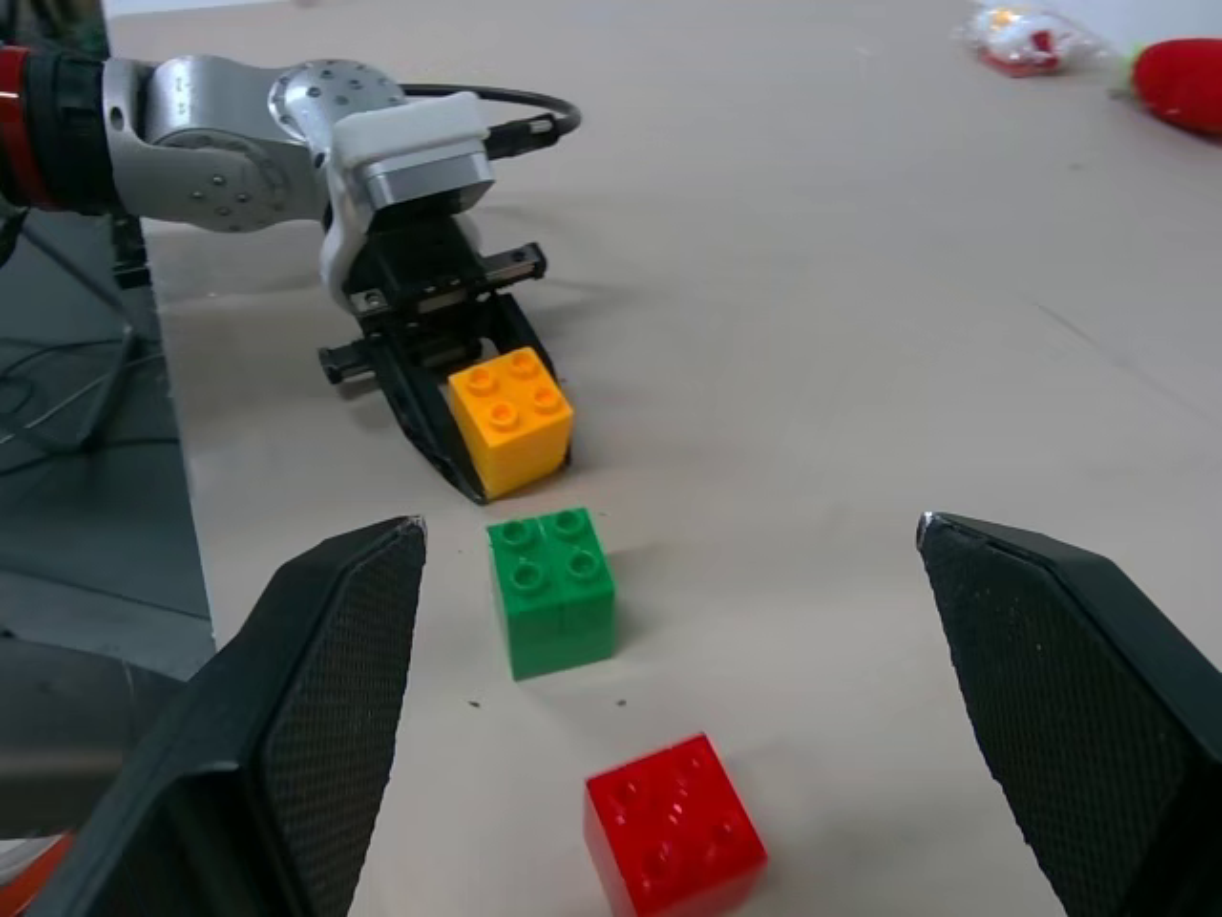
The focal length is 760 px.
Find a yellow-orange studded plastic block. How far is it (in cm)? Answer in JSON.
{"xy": [510, 409], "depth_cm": 25.3}
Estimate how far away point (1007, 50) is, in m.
0.602
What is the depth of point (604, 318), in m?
0.345
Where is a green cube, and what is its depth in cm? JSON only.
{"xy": [548, 562], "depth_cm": 21.8}
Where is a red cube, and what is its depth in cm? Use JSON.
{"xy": [673, 841], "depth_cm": 16.6}
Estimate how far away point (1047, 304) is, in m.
0.370
